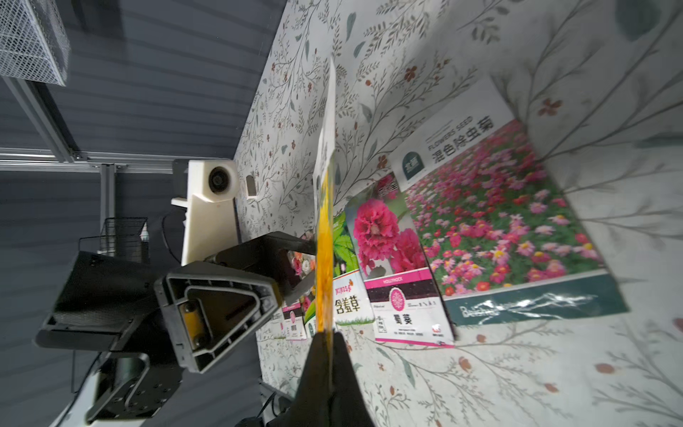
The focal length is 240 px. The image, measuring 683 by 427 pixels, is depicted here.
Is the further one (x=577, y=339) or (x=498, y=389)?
(x=498, y=389)

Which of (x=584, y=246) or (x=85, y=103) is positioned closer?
(x=584, y=246)

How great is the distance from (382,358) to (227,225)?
251mm

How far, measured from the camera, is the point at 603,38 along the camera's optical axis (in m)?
0.139

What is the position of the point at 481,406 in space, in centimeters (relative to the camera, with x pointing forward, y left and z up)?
(20.9, -13.3, -16.1)

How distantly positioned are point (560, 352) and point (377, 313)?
180 millimetres

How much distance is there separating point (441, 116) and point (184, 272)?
23.9 centimetres

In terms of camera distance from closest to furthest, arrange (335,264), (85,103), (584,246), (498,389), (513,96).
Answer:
(584,246), (513,96), (498,389), (335,264), (85,103)

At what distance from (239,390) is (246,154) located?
2.248 feet

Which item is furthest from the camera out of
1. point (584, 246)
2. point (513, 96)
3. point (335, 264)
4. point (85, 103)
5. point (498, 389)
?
point (85, 103)

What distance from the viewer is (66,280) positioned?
17.5 cm

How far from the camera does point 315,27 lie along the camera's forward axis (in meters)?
0.388

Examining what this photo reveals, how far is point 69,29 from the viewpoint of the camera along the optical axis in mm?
444

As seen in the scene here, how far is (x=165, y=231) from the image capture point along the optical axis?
0.789 metres

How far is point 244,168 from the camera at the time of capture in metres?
0.790

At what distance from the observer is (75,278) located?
0.581ft

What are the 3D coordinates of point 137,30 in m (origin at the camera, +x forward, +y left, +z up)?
(0.476, 0.386, 0.333)

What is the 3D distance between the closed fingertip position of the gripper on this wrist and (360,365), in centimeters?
30.2

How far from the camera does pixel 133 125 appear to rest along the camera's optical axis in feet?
2.205

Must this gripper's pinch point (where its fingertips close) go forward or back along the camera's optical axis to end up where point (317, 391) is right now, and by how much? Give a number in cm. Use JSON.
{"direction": "back", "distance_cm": 3.1}

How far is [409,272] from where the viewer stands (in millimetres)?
264

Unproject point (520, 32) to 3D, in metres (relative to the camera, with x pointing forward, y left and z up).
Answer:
(0.170, -0.136, 0.118)

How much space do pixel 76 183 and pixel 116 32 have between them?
1.608ft

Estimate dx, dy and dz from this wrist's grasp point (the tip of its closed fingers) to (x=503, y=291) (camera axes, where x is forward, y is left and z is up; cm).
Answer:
(9.4, -13.7, -1.0)

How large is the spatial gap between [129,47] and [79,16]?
0.075m

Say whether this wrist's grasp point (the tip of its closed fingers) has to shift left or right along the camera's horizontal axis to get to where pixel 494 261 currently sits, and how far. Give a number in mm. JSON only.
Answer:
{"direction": "right", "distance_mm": 132}

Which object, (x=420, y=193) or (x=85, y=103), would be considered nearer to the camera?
(x=420, y=193)
